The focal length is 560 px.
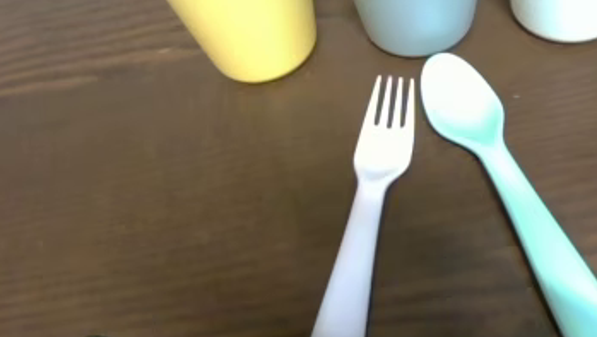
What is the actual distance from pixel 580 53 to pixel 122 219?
0.231m

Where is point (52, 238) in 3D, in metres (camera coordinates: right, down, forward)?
(-0.111, 0.032, 0.271)

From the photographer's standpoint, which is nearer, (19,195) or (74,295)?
(74,295)

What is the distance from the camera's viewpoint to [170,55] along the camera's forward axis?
0.322 meters

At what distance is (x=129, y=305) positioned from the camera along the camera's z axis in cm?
24.2

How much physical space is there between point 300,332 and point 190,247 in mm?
65

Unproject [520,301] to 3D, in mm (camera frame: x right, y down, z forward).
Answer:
(83, 50, 199)

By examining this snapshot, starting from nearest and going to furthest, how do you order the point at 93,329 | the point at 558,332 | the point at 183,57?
the point at 558,332, the point at 93,329, the point at 183,57

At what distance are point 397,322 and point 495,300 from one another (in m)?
0.038

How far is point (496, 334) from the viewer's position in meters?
0.195

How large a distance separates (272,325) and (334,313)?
2.6cm

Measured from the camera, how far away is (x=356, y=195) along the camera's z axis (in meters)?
0.239

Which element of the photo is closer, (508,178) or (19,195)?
(508,178)

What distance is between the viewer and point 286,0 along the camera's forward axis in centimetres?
25.3

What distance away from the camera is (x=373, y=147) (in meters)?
0.251

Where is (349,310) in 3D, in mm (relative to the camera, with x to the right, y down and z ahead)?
(20, 54, 211)

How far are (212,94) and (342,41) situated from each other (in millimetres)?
74

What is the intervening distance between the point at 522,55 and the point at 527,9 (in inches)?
0.87

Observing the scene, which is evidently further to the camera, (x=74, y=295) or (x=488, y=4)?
(x=488, y=4)

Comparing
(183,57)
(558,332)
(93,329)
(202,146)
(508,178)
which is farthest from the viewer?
(183,57)

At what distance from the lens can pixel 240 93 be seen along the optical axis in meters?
0.293

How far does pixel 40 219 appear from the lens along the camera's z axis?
0.915ft

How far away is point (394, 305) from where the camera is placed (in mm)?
211
